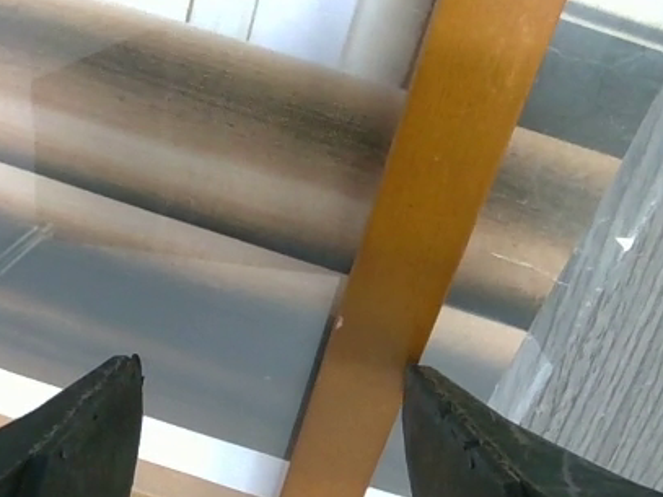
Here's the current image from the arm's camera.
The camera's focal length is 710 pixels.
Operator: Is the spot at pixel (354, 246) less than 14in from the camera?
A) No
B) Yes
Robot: B
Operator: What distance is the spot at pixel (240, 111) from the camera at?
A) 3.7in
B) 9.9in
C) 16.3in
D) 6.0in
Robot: D
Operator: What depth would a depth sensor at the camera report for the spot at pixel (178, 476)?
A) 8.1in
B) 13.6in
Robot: A
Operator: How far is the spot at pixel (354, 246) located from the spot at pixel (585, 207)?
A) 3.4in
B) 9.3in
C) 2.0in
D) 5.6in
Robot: C
